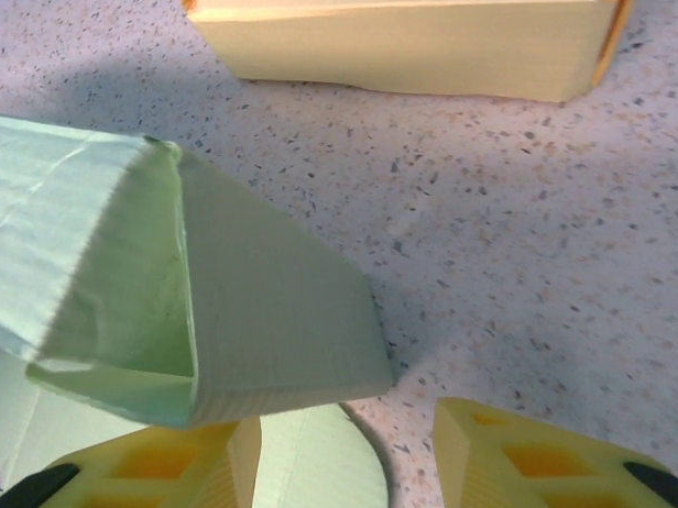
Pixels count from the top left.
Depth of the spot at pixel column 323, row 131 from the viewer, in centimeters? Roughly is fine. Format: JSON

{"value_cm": 18}

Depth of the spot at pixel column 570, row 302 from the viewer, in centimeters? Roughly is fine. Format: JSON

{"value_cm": 13}

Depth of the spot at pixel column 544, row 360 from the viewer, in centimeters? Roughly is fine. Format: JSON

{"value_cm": 13}

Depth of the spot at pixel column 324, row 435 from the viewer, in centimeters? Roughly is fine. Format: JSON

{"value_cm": 15}

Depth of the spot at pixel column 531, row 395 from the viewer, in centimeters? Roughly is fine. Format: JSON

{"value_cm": 13}

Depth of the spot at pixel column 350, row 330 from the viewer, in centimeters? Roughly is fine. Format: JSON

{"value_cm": 12}

